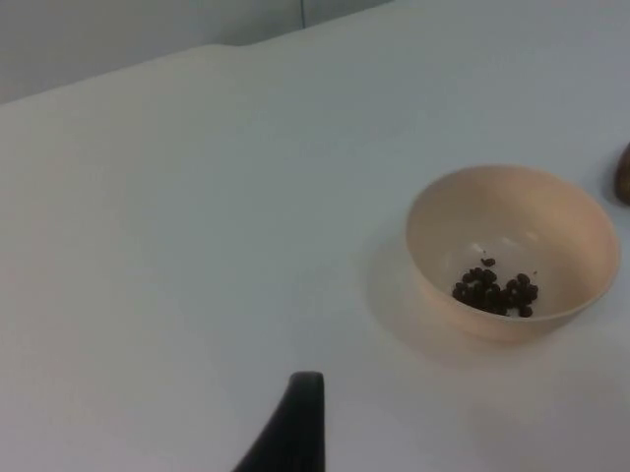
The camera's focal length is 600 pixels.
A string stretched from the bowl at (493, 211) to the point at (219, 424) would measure 269 millimetres.
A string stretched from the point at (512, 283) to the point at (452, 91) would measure 264 millimetres.
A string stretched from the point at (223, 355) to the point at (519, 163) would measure 329 millimetres.
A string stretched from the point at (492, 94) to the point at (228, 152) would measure 286 millimetres.
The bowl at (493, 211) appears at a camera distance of 490 millimetres.
